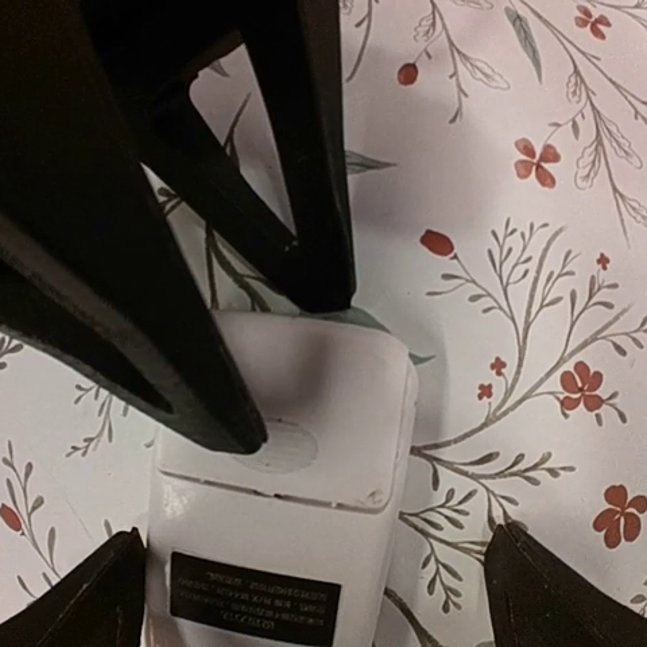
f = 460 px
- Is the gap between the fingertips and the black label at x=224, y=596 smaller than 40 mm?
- Yes
